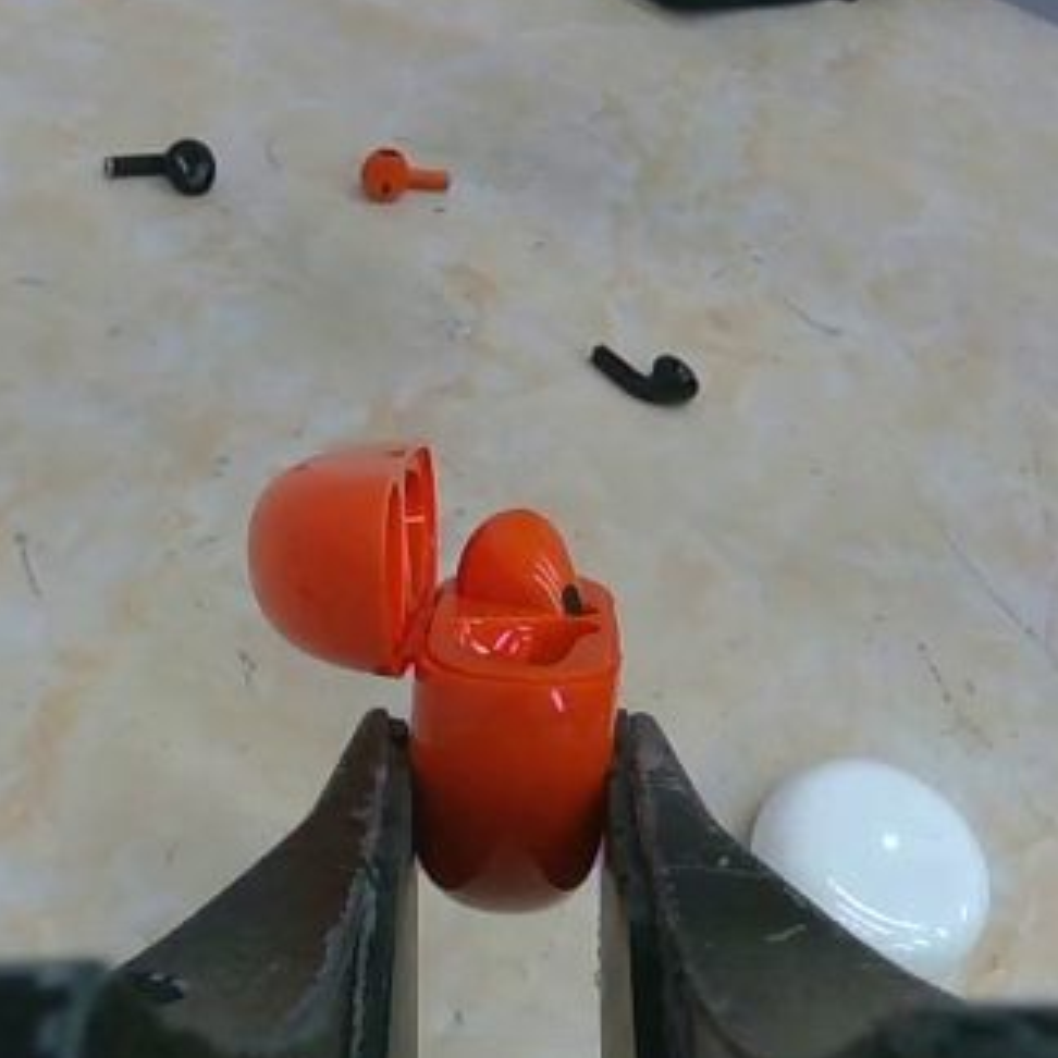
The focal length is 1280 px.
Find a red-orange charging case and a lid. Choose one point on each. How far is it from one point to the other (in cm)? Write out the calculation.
Red-orange charging case: at (507, 644), depth ≈ 12.9 cm
Lid: at (347, 524), depth ≈ 11.9 cm
Offset in the image plane ≈ 1.9 cm
Depth offset = 12.9 - 11.9 = 1.0 cm
Straight-line distance = √(offset in the image plane² + depth offset²) = √(1.9² + 1.0²) = 2.1 cm
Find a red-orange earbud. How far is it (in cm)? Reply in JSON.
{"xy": [390, 174], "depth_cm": 40.3}
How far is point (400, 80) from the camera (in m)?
0.465
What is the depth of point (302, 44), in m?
0.469
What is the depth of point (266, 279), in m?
0.370
